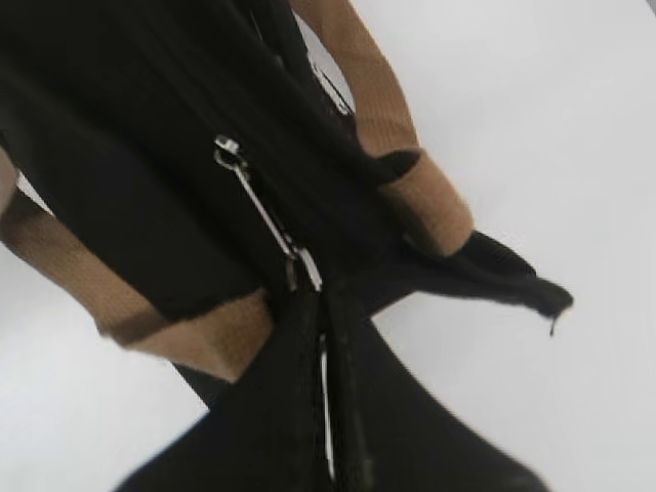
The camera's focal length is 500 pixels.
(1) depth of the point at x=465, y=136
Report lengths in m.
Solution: The point at x=465, y=136 has a depth from the camera of 0.335 m.
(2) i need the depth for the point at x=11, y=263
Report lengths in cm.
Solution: The point at x=11, y=263 sits 29.1 cm from the camera.
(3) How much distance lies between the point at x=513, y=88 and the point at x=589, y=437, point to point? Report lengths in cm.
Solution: A straight line from the point at x=513, y=88 to the point at x=589, y=437 would be 24.5 cm long.
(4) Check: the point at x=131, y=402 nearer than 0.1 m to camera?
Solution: no
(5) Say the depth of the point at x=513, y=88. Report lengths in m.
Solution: The point at x=513, y=88 is at a depth of 0.340 m.
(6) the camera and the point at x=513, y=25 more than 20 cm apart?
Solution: yes
